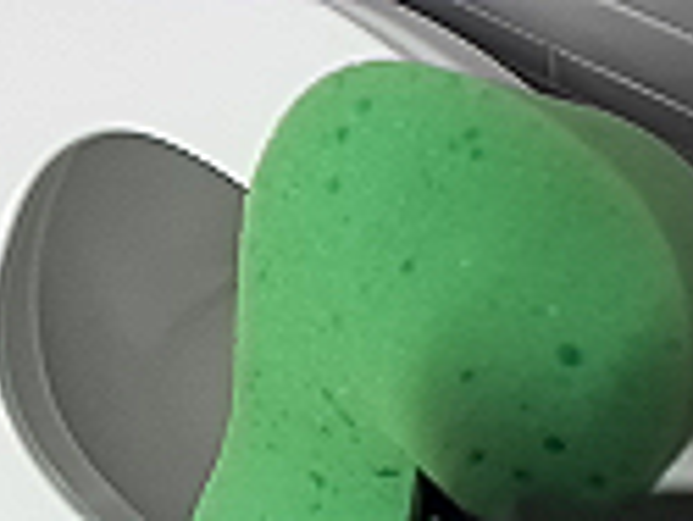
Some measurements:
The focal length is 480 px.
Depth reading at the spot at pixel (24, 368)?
30.4 centimetres
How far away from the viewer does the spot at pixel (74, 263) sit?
30.8 centimetres
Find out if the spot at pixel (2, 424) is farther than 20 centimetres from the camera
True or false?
True
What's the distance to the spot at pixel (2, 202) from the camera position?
26.9 centimetres
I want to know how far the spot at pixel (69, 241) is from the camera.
29.8 centimetres
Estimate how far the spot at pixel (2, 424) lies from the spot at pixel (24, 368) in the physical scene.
3.2 centimetres
